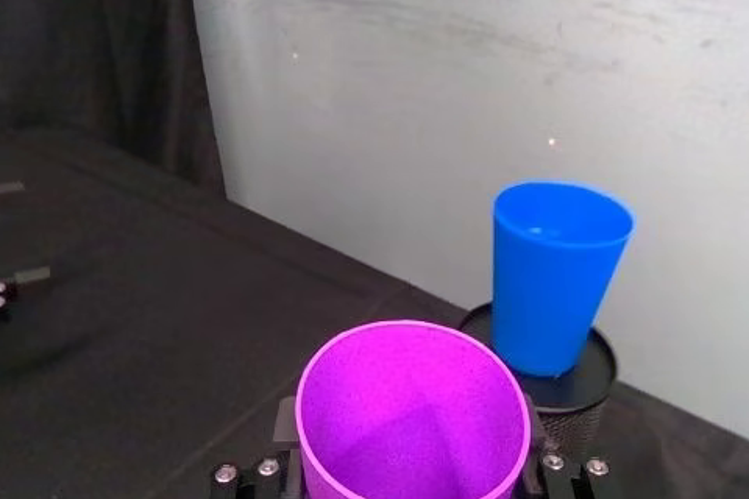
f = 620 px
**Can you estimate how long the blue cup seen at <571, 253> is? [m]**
0.094 metres

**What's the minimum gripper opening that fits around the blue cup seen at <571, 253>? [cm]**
5.1 centimetres

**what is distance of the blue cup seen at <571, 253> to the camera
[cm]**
25.8 centimetres

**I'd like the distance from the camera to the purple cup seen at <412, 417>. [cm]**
16.9 centimetres

